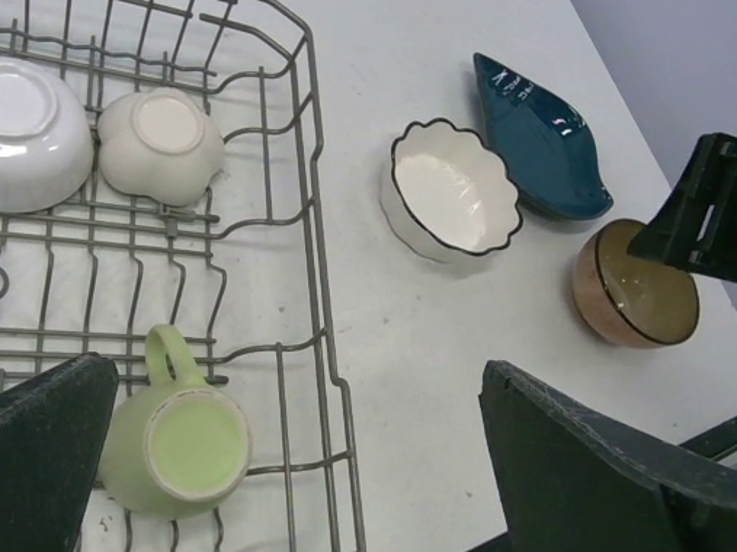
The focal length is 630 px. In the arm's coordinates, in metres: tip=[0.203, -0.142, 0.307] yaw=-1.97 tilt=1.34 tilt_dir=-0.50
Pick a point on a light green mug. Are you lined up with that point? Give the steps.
Light green mug: pixel (176, 453)
Going straight down, the gripper lands at: (142, 489)
Offset right in the image ≈ 0.012 m
Offset up in the image ≈ 0.016 m
Image right, in the arm's axes = (cos(yaw), sin(yaw)) = (cos(-1.97), sin(-1.97)) = (-0.389, -0.921)
Image up, in the arm's axes = (-sin(yaw), cos(yaw)) = (0.921, -0.389)
Move = offset right * image right + offset up * image up = 0.012 * (-0.389, -0.921) + 0.016 * (0.921, -0.389) = (0.010, -0.017) m
Goal = tip + move = (0.203, -0.142) + (0.010, -0.017) = (0.213, -0.159) m
Distance to move = sqrt(0.010^2 + (-0.017)^2) = 0.01972 m
Lined up (within 0.02 m)? 0.01972 < 0.02, so yes
